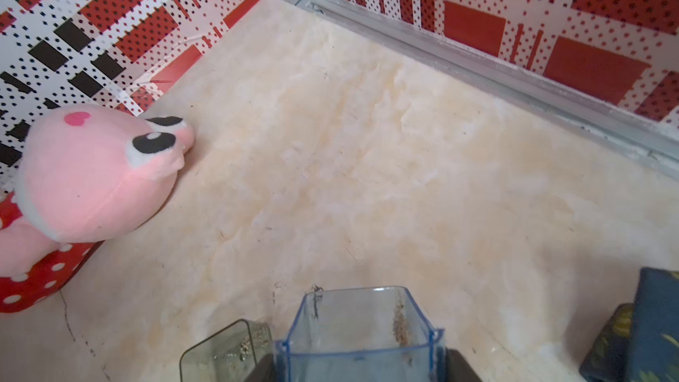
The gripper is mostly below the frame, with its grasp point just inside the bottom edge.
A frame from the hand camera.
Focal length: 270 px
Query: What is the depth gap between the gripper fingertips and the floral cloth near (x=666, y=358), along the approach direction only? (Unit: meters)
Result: 0.013m
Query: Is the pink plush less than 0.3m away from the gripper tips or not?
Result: yep
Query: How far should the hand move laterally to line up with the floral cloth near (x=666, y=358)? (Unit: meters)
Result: right 0.123m
